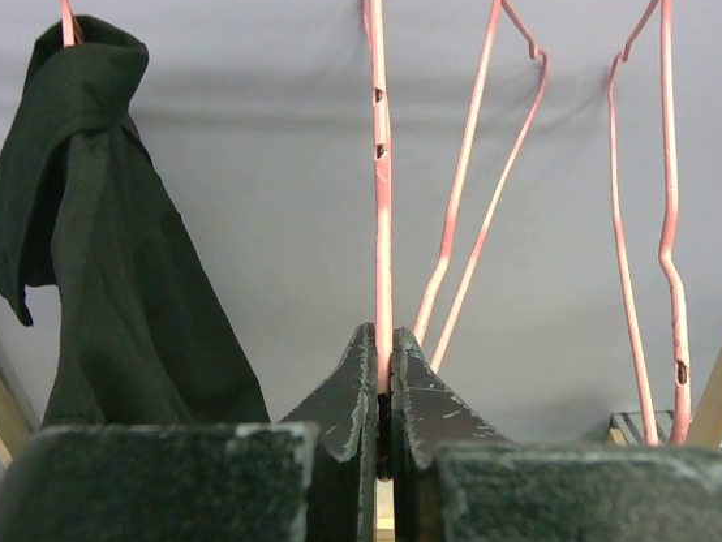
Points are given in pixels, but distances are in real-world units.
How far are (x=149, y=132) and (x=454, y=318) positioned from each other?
34.8 cm

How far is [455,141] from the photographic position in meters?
0.46

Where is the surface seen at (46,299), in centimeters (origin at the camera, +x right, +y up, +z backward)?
(-33.1, -3.0, -54.8)

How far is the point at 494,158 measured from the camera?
469 millimetres

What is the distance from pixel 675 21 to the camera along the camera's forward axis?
16.13 inches

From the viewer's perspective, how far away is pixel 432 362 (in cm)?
58.4

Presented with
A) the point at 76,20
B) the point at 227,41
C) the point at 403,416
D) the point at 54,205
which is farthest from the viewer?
the point at 227,41

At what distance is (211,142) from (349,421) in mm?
427

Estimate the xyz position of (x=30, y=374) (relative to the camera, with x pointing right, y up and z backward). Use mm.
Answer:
(-381, -120, -599)

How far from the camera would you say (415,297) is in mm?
544

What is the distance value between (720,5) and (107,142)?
0.47m

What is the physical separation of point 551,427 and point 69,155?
622 mm

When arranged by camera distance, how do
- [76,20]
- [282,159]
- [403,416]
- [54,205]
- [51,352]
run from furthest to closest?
[51,352], [282,159], [76,20], [54,205], [403,416]

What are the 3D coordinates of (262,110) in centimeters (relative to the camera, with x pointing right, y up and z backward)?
(-8.5, 14.0, -44.8)

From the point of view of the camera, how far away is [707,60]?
1.391 feet

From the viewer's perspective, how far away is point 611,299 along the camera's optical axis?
547 mm

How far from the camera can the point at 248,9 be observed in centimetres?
41.1

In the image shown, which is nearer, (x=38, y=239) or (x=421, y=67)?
(x=38, y=239)

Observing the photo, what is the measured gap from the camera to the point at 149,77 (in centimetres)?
43.5

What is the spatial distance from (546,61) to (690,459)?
0.46m

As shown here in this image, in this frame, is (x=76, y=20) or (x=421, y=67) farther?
(x=421, y=67)

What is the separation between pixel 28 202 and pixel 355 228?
322 millimetres

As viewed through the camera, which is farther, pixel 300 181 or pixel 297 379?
pixel 297 379
